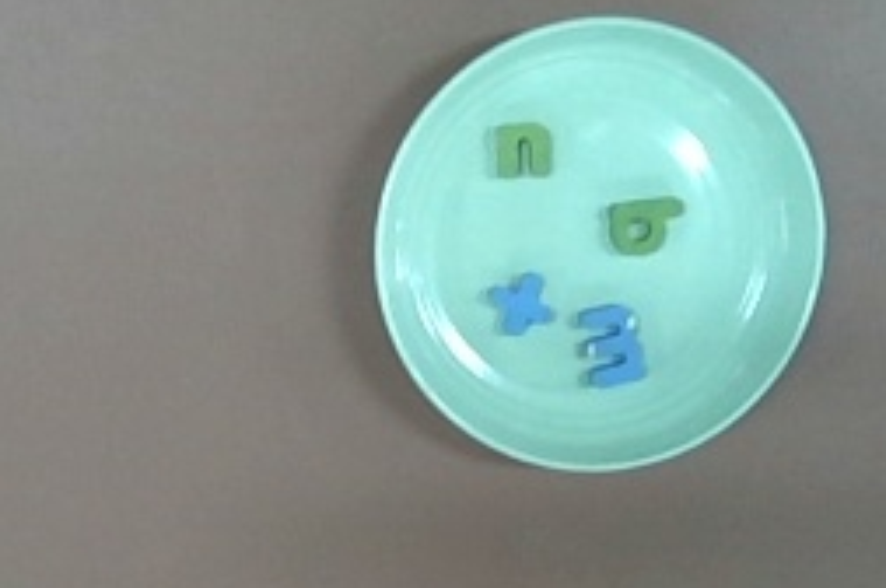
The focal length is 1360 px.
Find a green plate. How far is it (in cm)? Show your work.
Position in the image: (600, 211)
Edges: (600, 19), (600, 470)
Span in the image = 470 − 19 = 451 px
Actual span ≈ 20.0 cm
Depth = focal length × actual span ÷ span in the image = 1360 × 20.0 ÷ 451 = 60.3 cm
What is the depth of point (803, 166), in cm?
59.4
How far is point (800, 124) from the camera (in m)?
0.618
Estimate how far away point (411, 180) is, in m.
0.601
